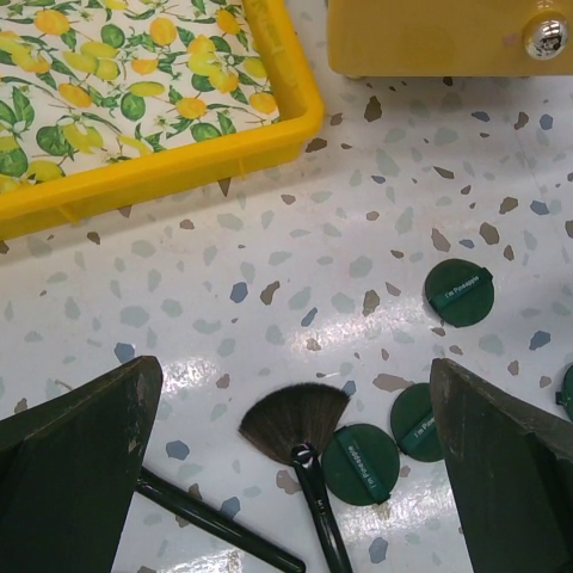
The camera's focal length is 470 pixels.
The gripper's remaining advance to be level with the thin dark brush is 6.3 cm.
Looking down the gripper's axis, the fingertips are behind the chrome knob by 17.5 cm.
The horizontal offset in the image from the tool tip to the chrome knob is 12.7 cm right.
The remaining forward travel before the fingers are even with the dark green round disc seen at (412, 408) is 7.1 cm.
